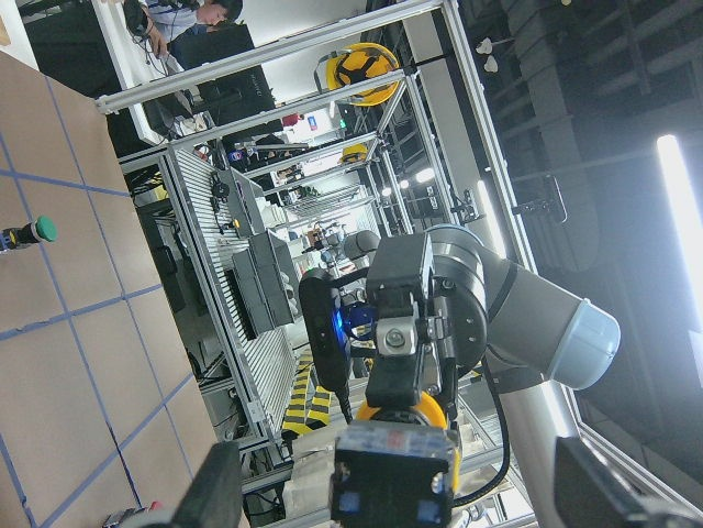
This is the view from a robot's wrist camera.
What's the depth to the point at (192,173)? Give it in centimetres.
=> roughly 202.8 cm
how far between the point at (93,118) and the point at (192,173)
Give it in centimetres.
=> roughly 82.3 cm
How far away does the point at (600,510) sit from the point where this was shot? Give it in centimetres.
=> roughly 11.6 cm
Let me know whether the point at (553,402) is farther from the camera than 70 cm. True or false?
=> false
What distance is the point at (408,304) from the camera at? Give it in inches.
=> roughly 9.7 in
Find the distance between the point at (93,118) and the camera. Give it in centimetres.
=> roughly 120.6 cm
